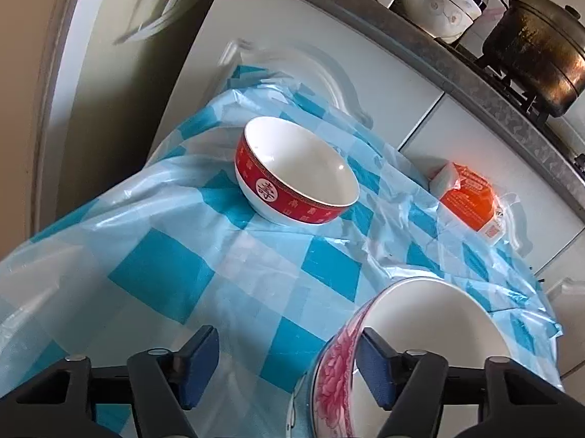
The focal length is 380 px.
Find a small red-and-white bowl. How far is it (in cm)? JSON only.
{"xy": [292, 199], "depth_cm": 28.6}
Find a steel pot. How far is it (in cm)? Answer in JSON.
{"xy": [540, 44], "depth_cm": 58.2}
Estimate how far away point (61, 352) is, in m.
0.17
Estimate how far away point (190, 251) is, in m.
0.26
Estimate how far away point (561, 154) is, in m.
0.52
